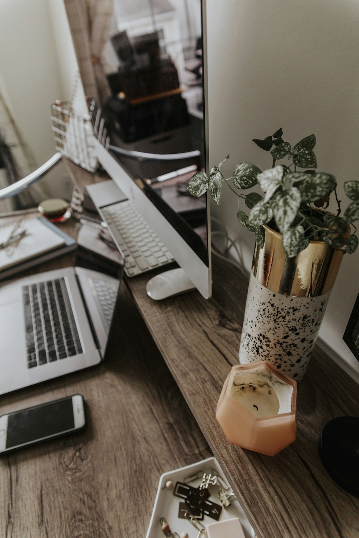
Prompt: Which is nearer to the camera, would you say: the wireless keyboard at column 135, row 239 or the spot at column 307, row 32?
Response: the spot at column 307, row 32

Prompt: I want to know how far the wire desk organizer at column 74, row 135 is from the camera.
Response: approximately 127.0 cm

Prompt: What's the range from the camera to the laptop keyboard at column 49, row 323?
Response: approximately 87.1 cm

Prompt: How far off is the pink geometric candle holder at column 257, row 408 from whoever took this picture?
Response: approximately 51.2 cm

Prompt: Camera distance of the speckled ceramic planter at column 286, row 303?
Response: approximately 51.1 cm

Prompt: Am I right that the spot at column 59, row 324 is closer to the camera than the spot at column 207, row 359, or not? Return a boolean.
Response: false

